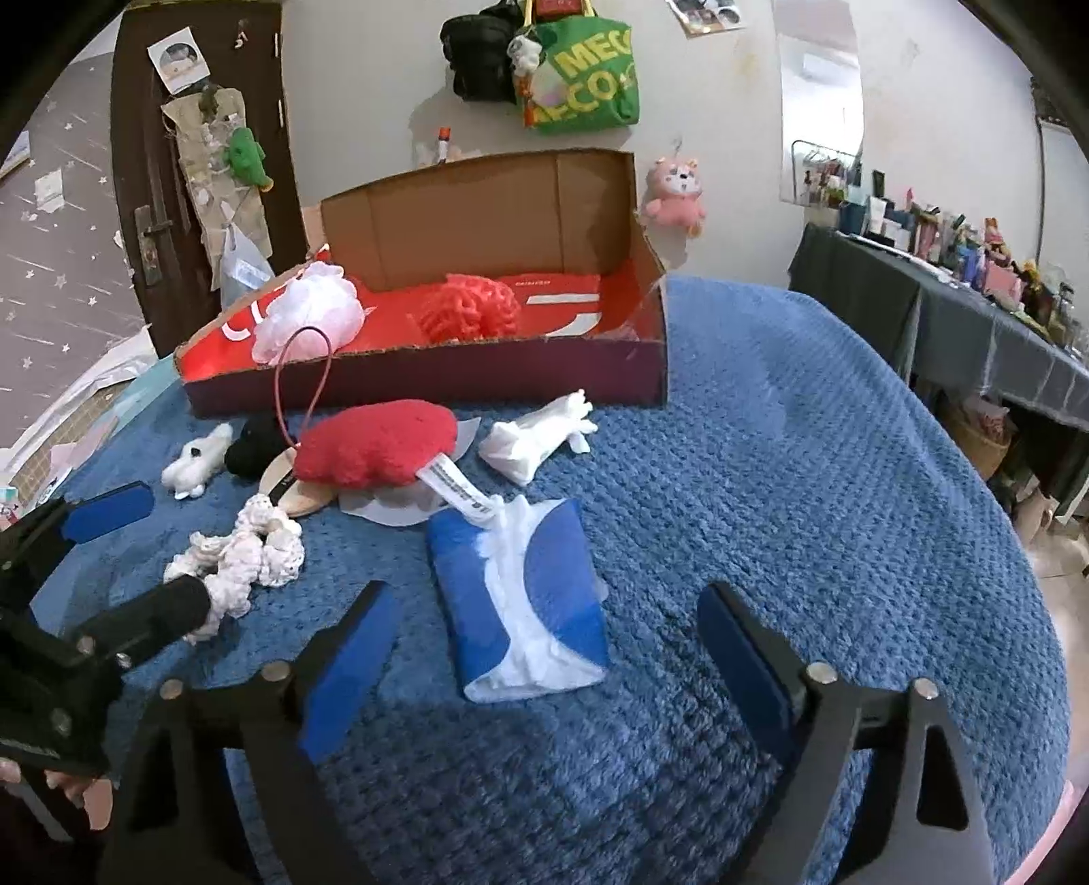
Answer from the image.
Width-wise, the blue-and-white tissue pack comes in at 0.05 m.
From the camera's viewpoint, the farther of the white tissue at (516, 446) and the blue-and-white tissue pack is the white tissue.
